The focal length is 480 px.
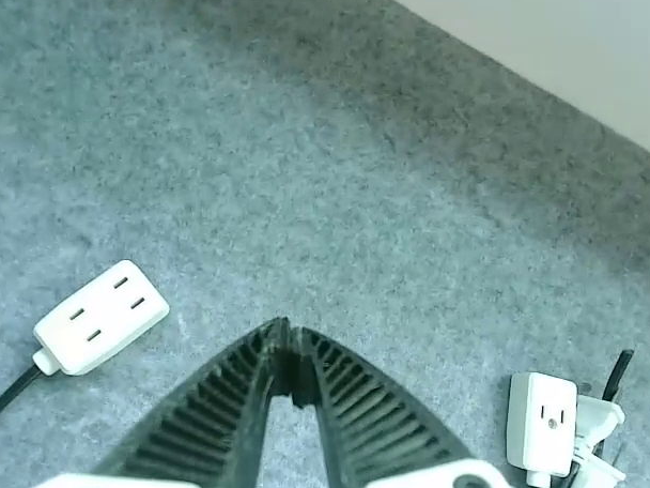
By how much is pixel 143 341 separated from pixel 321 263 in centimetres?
9.6

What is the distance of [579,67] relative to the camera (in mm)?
319

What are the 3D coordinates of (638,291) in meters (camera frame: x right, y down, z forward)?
(0.203, 0.031, 0.310)

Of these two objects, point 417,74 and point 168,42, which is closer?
point 168,42

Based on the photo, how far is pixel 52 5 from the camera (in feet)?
0.882

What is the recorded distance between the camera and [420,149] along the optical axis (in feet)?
0.986

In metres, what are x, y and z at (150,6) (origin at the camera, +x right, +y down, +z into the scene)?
(-0.102, -0.138, 0.283)

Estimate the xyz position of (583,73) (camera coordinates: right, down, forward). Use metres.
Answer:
(0.173, -0.114, 0.321)

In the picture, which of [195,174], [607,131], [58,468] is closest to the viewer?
[58,468]

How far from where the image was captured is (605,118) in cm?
34.2

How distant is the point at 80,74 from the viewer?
0.856 feet

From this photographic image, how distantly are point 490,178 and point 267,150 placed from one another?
142 millimetres

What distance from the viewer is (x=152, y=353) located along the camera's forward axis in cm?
23.0

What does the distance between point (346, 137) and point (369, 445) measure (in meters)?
0.227

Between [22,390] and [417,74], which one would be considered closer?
[22,390]

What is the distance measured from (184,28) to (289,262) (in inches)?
5.99

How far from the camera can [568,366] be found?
0.281m

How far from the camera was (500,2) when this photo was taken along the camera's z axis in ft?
0.997

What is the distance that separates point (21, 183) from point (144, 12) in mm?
121

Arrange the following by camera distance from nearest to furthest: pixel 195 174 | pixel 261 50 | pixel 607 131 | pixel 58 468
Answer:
pixel 58 468 → pixel 195 174 → pixel 261 50 → pixel 607 131

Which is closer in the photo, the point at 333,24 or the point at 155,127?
the point at 155,127

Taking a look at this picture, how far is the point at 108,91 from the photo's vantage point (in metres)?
0.262

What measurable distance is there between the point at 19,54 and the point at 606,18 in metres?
0.333
